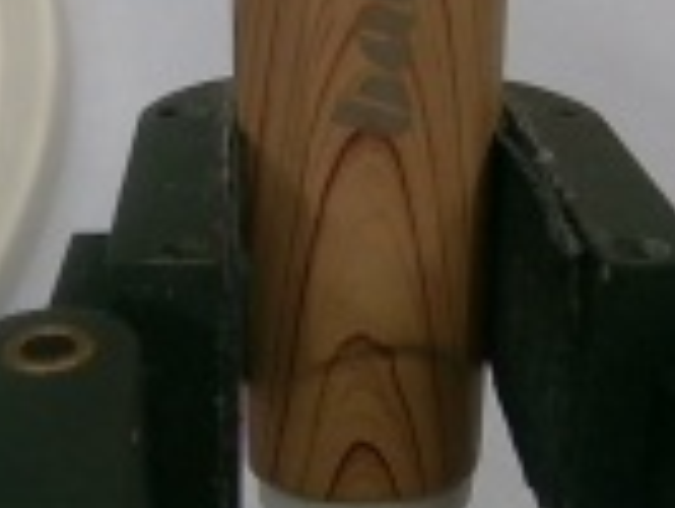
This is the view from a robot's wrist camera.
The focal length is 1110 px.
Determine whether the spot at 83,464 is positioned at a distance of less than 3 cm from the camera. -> No
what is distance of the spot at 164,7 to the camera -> 25.2 cm
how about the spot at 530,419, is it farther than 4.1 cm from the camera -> Yes
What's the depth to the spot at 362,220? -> 9.1 cm
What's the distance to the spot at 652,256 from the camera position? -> 7.8 cm
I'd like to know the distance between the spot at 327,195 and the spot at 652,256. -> 2.6 cm
